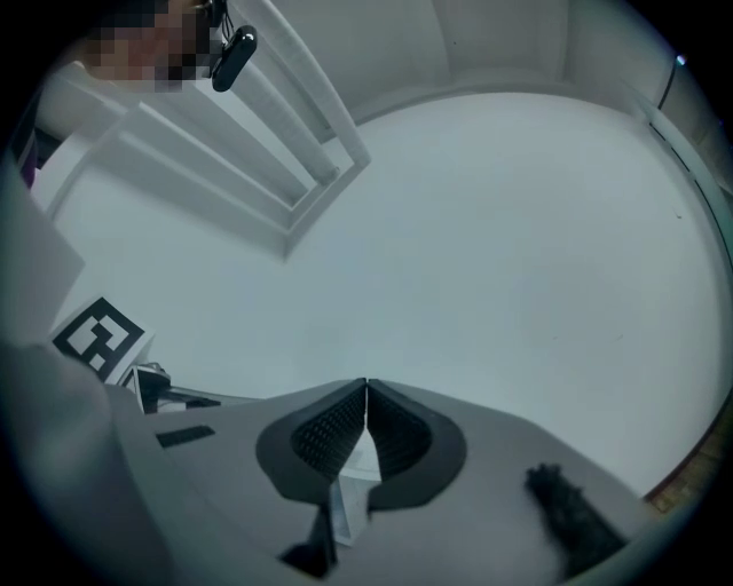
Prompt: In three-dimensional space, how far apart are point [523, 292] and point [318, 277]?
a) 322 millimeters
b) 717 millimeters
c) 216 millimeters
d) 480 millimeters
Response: b

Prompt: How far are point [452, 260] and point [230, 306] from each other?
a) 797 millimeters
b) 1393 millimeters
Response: a

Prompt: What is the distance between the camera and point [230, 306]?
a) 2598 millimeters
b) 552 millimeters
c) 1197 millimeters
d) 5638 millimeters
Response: b

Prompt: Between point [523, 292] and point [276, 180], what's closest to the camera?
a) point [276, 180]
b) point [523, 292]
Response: b

